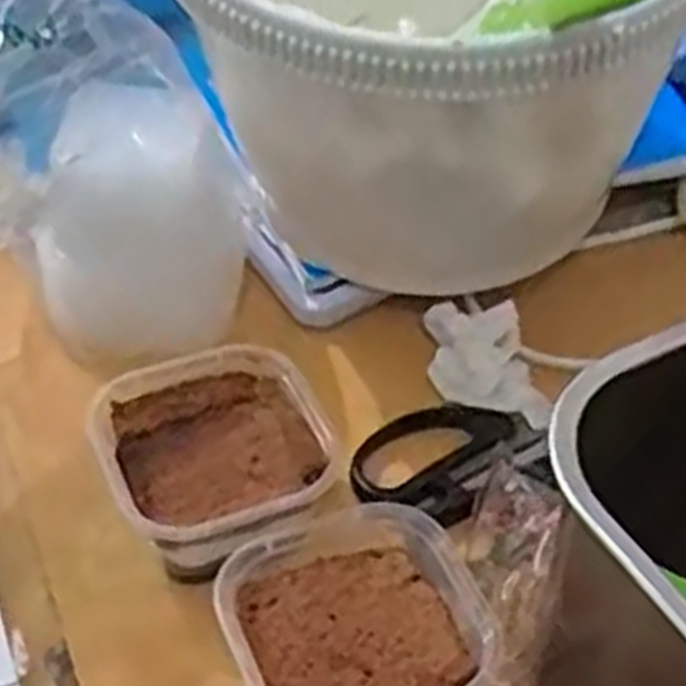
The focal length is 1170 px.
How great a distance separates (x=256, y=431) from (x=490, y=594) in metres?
0.101

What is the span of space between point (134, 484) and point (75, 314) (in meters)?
0.117

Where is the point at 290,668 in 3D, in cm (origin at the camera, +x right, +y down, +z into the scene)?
(-1.6, 10.0, 35.1)

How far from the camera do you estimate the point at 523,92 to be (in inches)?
14.93

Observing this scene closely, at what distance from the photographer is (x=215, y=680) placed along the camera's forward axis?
0.391 meters

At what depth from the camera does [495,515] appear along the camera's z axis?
1.379ft

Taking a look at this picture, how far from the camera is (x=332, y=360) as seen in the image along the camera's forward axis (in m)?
0.506

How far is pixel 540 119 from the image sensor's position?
39.2cm

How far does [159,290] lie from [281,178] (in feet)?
0.276

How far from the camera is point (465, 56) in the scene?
36.7 cm

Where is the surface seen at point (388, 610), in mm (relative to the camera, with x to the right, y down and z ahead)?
(15, 86, 369)

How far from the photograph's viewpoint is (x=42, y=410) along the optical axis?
1.549ft

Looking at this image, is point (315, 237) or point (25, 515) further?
point (315, 237)

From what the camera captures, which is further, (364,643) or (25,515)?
(25,515)

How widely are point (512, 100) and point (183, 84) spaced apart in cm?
14.4

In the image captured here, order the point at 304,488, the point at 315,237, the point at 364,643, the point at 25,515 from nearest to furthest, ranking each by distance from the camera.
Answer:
the point at 364,643, the point at 304,488, the point at 25,515, the point at 315,237

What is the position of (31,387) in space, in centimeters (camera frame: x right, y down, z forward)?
(-12.7, 1.9, 48.2)

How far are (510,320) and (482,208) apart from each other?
0.060 meters

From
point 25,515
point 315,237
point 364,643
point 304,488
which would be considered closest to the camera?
point 364,643

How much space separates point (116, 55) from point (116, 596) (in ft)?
0.629

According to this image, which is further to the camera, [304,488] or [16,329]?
[16,329]

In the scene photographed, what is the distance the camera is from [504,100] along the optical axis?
38.1cm

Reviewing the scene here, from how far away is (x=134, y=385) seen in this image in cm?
43.4
